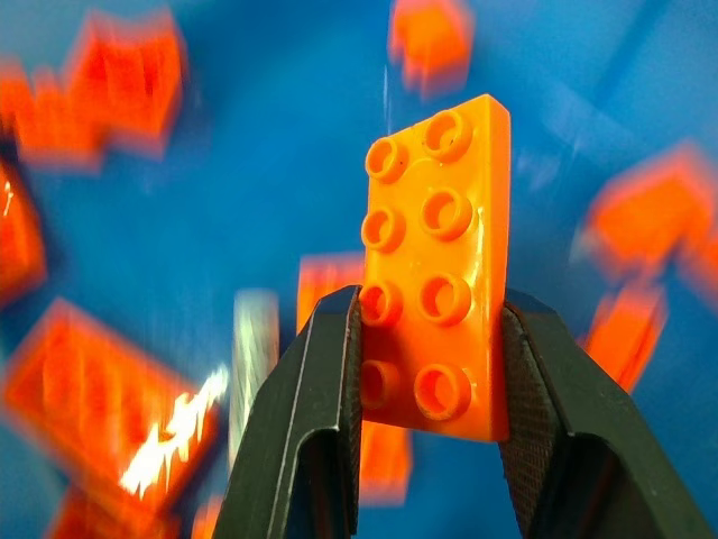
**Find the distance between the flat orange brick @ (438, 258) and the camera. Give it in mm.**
About 89 mm

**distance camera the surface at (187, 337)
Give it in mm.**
About 141 mm

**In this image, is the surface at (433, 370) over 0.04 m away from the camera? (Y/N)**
Y

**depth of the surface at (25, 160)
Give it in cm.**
About 16.8 cm

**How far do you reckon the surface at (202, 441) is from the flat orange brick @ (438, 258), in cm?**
About 8.3 cm

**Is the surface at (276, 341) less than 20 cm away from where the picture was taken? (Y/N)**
Y

